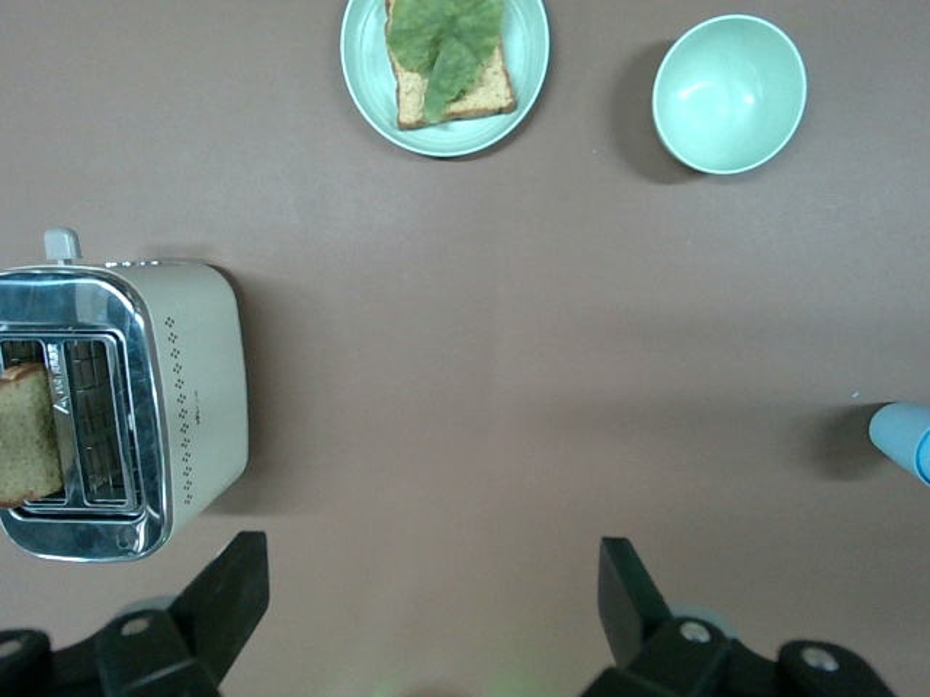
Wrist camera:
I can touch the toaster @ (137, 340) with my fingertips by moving twenty-five centimetres to the left, five centimetres up and twenty-eight centimetres forward.
